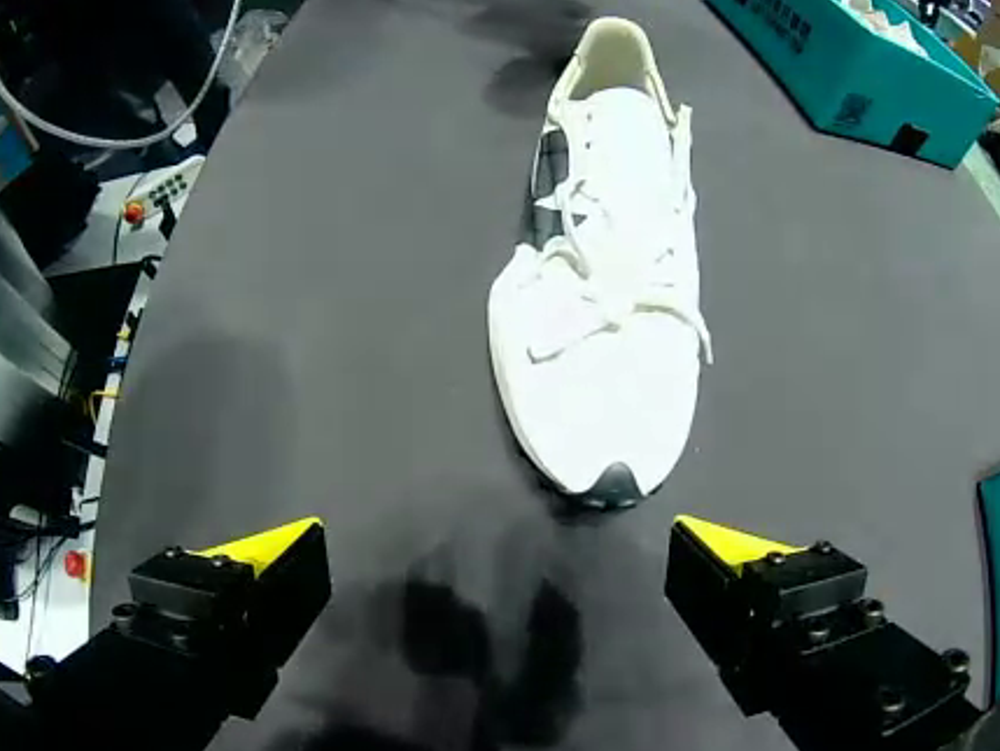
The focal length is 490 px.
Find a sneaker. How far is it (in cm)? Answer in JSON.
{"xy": [609, 292], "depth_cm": 21.7}
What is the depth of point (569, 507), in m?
0.237
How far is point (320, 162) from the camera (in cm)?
35.5
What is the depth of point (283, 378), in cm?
26.5
